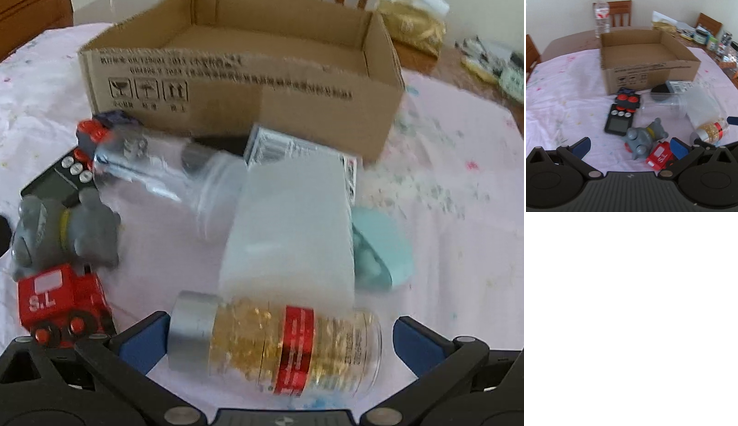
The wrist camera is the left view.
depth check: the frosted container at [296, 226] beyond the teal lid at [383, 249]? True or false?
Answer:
false
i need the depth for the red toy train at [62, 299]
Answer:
Depth: 0.147 m.
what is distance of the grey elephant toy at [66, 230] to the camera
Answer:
About 0.167 m.
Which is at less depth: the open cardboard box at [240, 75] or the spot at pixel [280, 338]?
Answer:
The spot at pixel [280, 338] is in front.
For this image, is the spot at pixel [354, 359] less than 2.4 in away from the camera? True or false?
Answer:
false
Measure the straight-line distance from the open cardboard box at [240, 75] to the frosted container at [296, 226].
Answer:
My estimate is 0.121 m.
